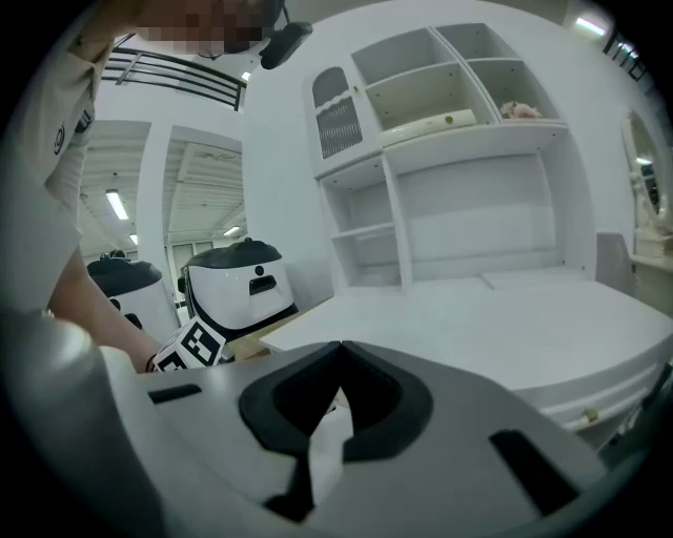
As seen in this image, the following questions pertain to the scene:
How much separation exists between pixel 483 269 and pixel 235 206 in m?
4.70

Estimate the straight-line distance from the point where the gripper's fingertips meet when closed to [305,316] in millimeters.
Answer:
394

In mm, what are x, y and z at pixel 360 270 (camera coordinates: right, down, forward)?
(105, 22, 800)

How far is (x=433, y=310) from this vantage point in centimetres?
36.5

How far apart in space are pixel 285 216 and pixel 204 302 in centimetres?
73.9

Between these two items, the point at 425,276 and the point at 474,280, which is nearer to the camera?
the point at 474,280

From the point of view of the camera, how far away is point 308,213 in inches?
37.14

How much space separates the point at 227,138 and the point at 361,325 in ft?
6.92

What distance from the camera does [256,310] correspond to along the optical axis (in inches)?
27.34

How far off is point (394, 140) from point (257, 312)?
891mm

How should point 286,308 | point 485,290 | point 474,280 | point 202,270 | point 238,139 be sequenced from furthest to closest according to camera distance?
point 238,139, point 286,308, point 202,270, point 474,280, point 485,290

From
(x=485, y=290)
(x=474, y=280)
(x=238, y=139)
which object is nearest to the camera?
(x=485, y=290)

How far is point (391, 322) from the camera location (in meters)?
0.36

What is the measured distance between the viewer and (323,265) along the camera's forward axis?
3.124 feet

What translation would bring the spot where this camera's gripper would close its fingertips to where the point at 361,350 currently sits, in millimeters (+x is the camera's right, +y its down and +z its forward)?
(21, 0, -14)

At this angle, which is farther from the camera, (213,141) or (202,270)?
(213,141)

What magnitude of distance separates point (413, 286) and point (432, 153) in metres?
0.50

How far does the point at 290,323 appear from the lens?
43.5 centimetres

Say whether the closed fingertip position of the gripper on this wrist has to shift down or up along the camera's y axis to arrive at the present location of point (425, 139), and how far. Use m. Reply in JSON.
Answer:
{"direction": "up", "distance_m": 0.433}

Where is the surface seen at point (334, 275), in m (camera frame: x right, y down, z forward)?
(-0.018, 0.039, 0.642)

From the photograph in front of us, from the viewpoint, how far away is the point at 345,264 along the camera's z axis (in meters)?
0.69

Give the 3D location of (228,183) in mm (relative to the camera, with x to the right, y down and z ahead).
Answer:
(-2058, -1544, 2403)

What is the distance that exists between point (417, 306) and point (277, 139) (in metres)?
1.43

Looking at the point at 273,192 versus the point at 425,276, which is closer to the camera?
the point at 425,276

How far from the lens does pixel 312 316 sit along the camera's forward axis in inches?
18.33

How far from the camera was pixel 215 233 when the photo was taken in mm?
4797

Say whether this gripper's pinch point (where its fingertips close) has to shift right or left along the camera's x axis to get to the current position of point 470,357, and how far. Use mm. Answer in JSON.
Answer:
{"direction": "right", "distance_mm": 208}
